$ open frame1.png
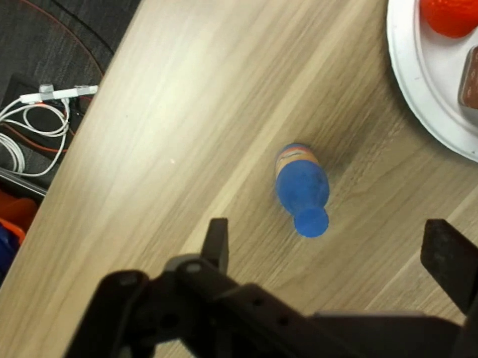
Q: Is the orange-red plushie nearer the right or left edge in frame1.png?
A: right
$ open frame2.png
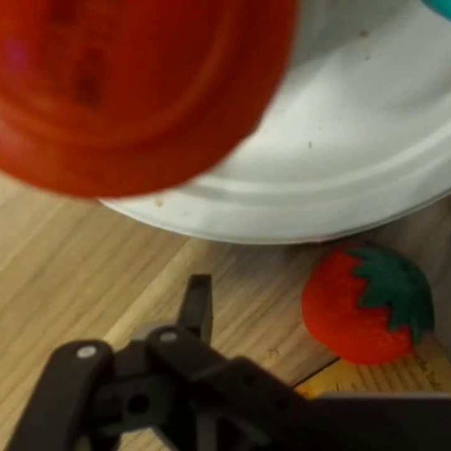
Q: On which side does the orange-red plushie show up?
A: right
